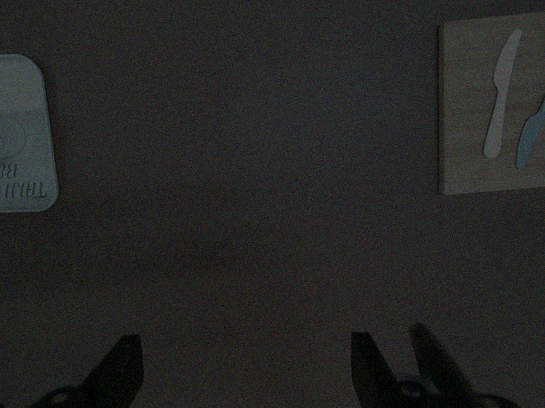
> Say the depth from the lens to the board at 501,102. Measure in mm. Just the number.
497
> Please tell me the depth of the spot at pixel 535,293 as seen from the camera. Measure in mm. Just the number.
564
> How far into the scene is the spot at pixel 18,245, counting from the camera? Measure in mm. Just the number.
542
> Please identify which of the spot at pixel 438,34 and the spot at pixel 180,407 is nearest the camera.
spot at pixel 438,34
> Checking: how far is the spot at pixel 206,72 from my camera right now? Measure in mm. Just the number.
503
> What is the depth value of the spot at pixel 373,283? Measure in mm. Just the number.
558
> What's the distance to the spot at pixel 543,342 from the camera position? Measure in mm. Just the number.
579
